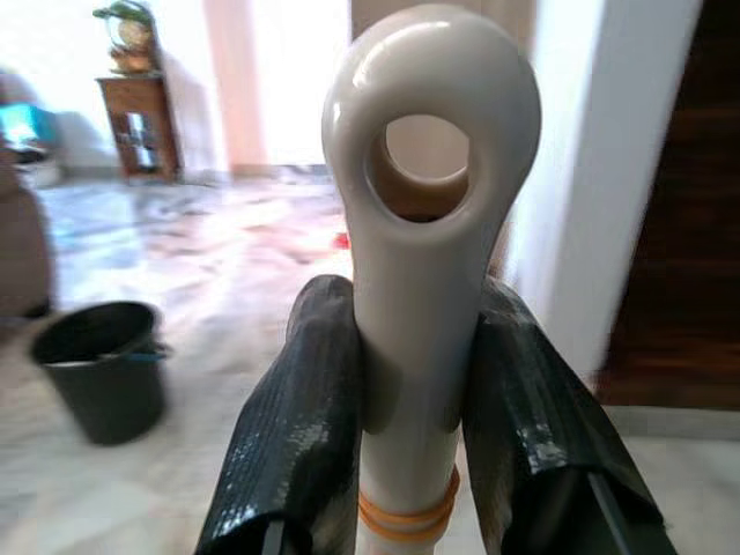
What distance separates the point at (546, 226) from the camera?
102.7 centimetres.
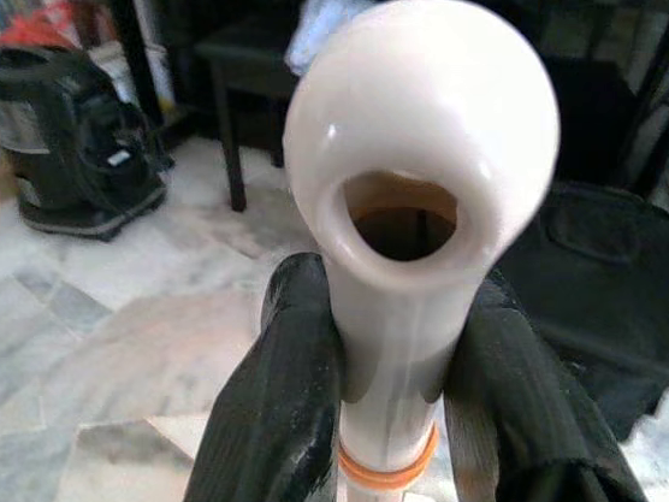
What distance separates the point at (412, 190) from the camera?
6.7 centimetres.
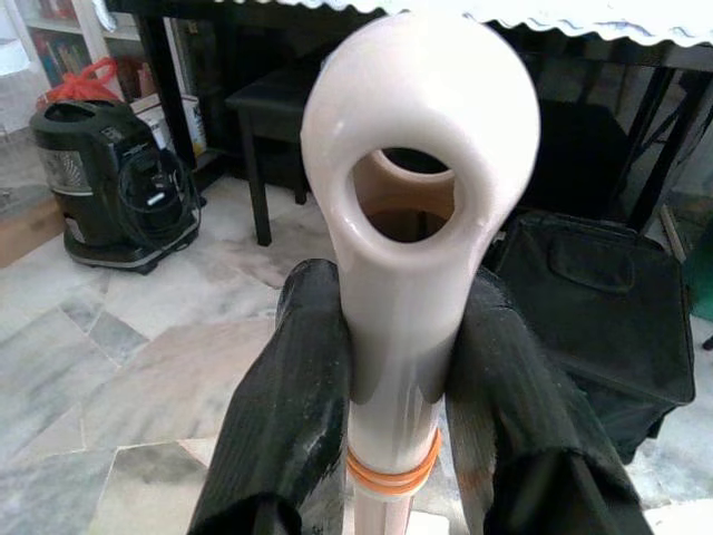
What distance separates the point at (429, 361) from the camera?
7.8 centimetres.
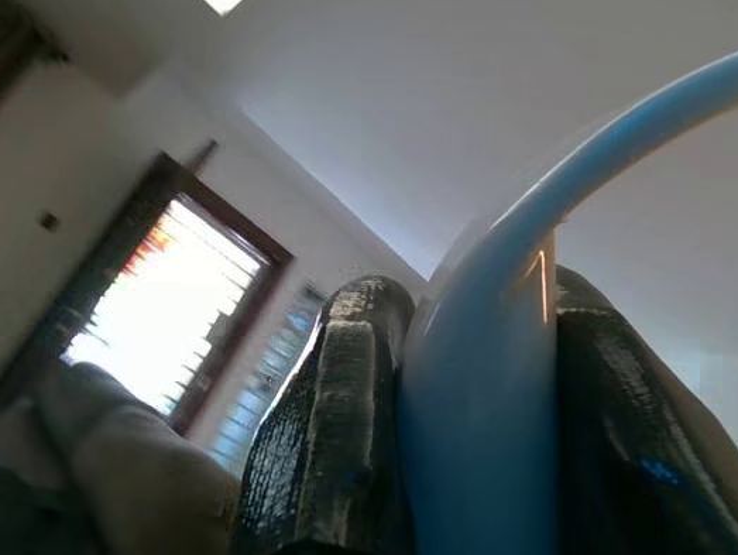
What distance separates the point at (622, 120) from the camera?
6.5 centimetres.
